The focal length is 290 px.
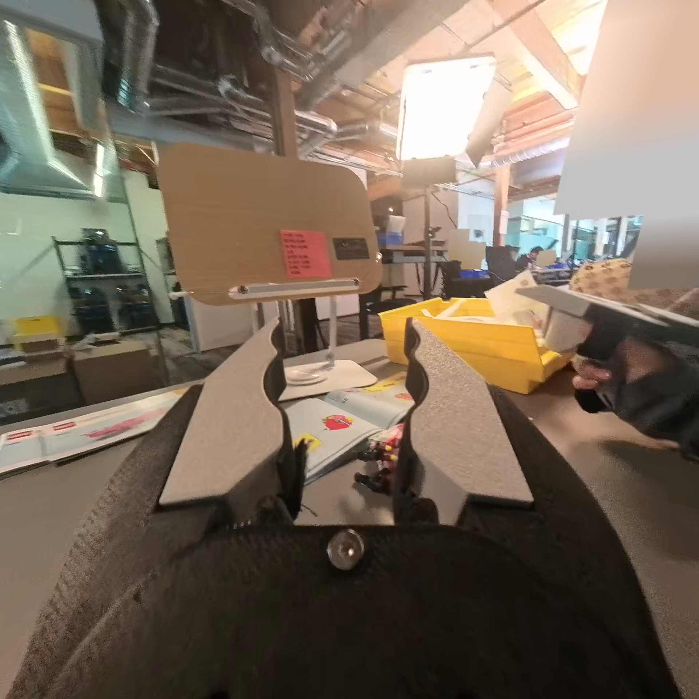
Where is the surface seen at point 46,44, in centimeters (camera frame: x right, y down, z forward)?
(-264.8, -266.4, 255.9)

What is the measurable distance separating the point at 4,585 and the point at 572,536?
0.306 metres

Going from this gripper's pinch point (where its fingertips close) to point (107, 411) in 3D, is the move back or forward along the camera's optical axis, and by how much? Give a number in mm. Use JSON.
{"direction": "forward", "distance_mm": 273}

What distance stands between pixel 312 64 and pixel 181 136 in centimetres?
176.5

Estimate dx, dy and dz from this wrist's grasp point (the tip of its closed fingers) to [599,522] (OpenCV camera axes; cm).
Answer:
(4.9, 4.9, -9.4)

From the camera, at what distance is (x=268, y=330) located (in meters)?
0.119

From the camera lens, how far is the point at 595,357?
275mm

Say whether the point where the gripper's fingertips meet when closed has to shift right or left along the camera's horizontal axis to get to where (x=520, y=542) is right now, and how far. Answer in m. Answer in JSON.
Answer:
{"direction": "right", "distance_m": 0.032}

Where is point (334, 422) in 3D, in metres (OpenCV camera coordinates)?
(-0.017, 0.084, 0.337)

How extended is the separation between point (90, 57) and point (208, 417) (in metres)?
3.251

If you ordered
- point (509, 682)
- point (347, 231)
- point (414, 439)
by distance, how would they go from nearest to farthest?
1. point (509, 682)
2. point (414, 439)
3. point (347, 231)

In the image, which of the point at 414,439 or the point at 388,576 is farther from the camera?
the point at 414,439

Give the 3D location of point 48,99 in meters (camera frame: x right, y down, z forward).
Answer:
(-3.491, -2.896, 3.403)

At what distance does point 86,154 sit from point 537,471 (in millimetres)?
6964

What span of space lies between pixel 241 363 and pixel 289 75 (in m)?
3.637

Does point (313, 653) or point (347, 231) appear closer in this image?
point (313, 653)

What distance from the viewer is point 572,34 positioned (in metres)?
3.439

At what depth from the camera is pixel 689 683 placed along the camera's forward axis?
12.5cm

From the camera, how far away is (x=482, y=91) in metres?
0.718

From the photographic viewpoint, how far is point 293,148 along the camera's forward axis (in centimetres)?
282.2

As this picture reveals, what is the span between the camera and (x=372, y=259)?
550mm

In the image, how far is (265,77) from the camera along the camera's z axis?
2834mm

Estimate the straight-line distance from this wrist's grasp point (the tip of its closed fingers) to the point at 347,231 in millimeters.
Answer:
428

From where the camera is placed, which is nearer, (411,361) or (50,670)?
(50,670)

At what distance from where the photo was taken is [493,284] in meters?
2.139

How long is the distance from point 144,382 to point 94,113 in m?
2.450

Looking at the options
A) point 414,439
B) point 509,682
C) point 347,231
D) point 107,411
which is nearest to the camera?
point 509,682
